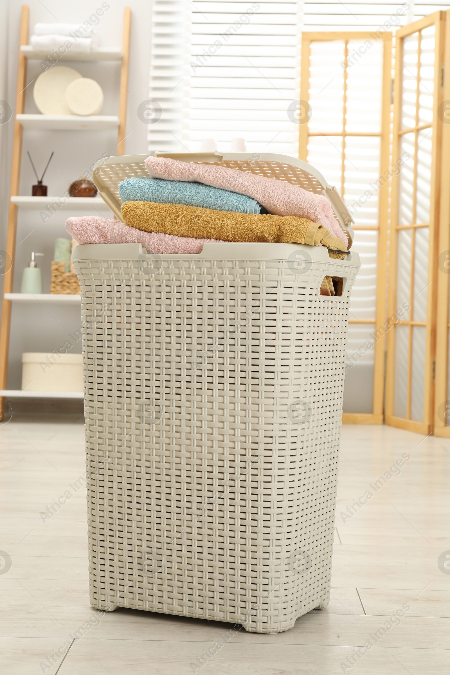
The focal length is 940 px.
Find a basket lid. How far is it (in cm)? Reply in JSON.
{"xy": [230, 161], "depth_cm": 154.8}
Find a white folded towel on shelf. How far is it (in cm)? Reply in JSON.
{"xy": [64, 29], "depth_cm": 351.7}
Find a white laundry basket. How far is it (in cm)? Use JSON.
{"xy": [214, 428], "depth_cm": 149.8}
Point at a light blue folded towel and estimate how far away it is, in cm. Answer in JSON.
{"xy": [186, 195], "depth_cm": 155.0}
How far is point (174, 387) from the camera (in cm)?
151.9
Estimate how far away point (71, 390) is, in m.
3.443
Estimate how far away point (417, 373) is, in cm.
358.1
